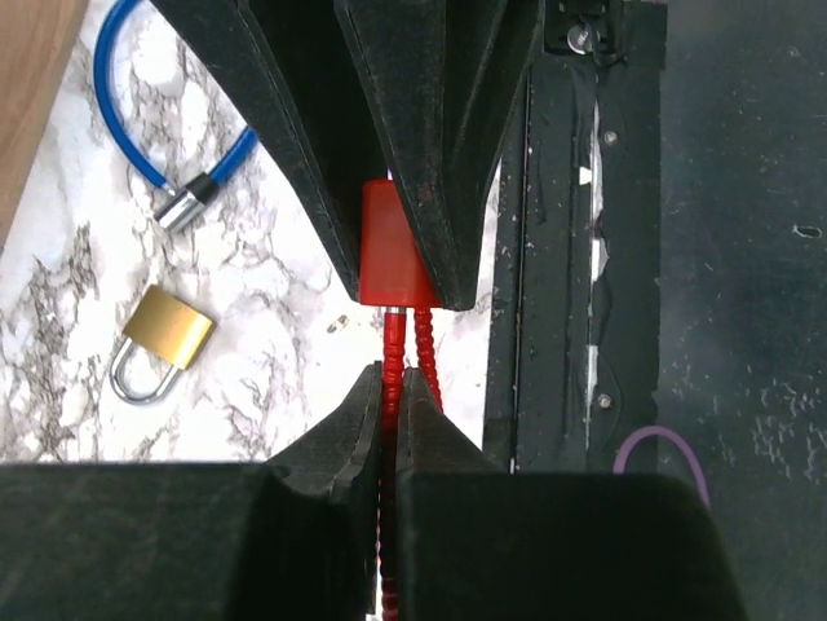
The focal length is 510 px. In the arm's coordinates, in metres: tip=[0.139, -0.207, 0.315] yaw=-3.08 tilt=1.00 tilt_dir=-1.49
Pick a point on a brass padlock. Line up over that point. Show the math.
Brass padlock: at (164, 326)
Going straight down, the gripper lands at: (419, 381)
Gap right in the picture ≈ -0.222 m
Gap up in the picture ≈ 0.047 m
Picture right, in the arm's axes = (cos(yaw), sin(yaw)) = (cos(-3.08), sin(-3.08)) = (-0.998, -0.062)
Picture up, in the arm's axes = (-sin(yaw), cos(yaw)) = (0.062, -0.998)
Move = gap right × picture right + gap up × picture up = -0.222 × (-0.998, -0.062) + 0.047 × (0.062, -0.998) = (0.224, -0.033) m
Goal = tip + move = (0.139, -0.207) + (0.224, -0.033) = (0.363, -0.240) m
Length of the move = √(0.224² + (-0.033)²) = 0.226 m
Lined up before moving (within 0.02 m)? 0.226 ≥ 0.02, so no
